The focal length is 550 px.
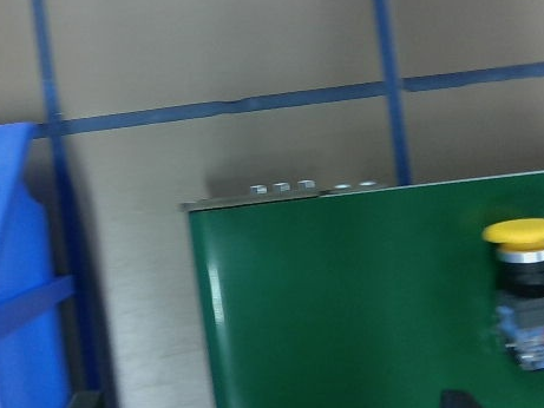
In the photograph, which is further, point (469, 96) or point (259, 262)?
point (469, 96)

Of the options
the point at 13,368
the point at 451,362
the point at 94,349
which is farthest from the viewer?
the point at 94,349

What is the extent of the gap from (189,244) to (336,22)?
187 millimetres

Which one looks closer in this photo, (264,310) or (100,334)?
(264,310)

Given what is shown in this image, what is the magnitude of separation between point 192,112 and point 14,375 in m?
0.202

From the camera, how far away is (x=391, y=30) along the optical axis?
0.390 metres

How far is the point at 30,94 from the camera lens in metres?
0.374

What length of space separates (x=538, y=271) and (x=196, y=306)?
0.217m

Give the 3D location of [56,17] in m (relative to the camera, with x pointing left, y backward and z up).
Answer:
(0.151, -0.375, 0.131)

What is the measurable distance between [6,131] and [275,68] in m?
0.182

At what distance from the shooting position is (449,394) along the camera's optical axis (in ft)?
0.472

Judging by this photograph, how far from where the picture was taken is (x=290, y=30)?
0.385 meters

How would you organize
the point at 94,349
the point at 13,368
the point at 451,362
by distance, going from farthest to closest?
the point at 94,349 → the point at 451,362 → the point at 13,368

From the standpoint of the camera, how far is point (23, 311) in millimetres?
289

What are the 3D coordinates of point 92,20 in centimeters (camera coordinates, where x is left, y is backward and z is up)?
(12.6, -37.6, 12.9)

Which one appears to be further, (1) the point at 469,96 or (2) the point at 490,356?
(1) the point at 469,96

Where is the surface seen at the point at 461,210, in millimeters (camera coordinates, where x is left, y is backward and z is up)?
(-110, -326, -4)

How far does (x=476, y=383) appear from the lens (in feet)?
1.074

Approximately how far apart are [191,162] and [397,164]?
14.5 cm

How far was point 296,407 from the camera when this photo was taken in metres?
0.320

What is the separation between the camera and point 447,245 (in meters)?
0.325

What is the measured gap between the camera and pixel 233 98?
1.259ft

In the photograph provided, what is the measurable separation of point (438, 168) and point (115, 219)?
0.231 meters
